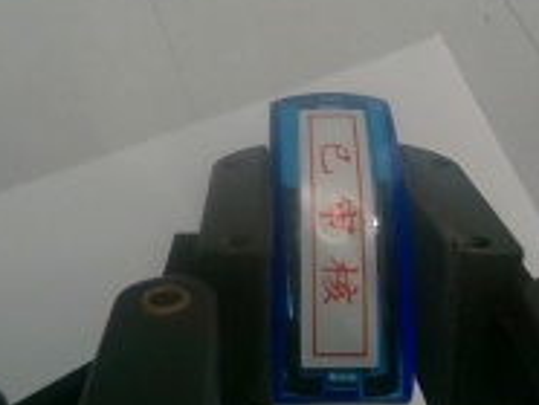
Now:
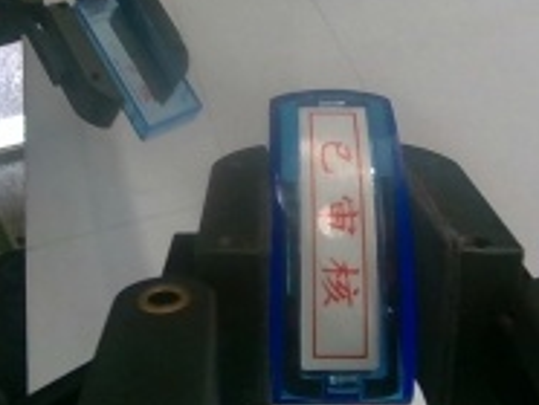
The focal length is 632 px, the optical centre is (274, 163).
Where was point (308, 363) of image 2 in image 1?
moved
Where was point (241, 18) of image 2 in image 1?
out of view
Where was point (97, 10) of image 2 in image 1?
out of view
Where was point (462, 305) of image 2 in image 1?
on the gripper
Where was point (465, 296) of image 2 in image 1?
on the gripper
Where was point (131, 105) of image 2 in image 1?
out of view
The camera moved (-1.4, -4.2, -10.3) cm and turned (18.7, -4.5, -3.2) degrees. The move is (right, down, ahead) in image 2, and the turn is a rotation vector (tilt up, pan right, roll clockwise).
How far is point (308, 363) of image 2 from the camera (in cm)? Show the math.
Match in image 1: it moved, so can't triangulate
Estimated depth ≈ 7.6 cm
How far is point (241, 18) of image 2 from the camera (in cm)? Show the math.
Match in image 1: out of view, so can't triangulate
Estimated depth ≈ 42.7 cm
